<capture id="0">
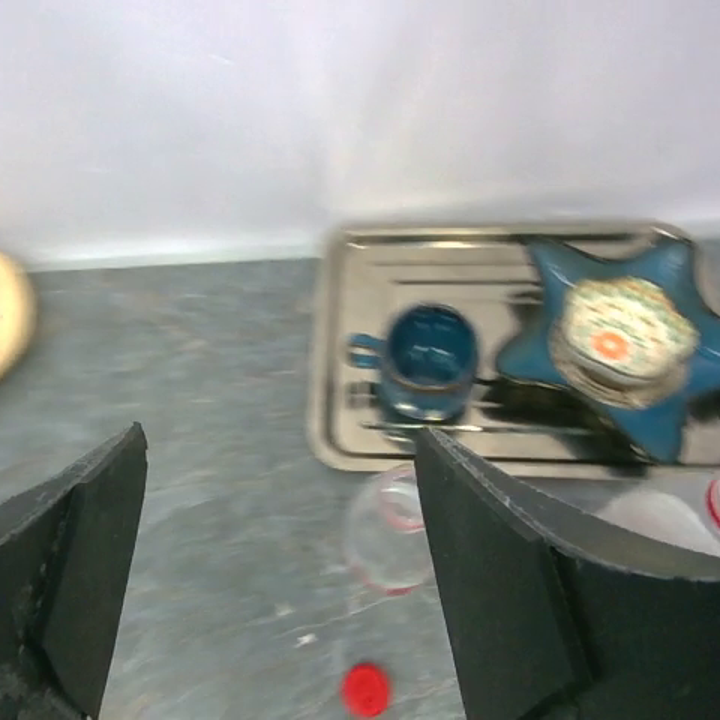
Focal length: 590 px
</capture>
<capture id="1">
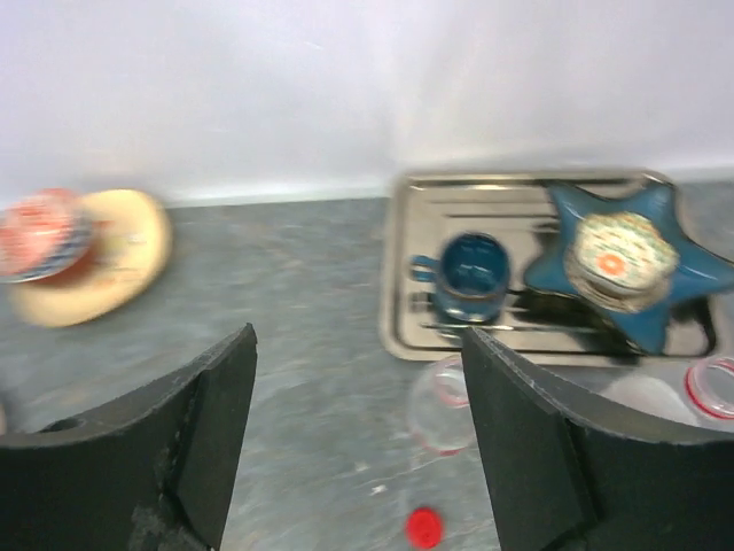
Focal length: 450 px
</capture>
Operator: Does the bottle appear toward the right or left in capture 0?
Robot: Right.
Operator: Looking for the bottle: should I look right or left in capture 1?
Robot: Right.
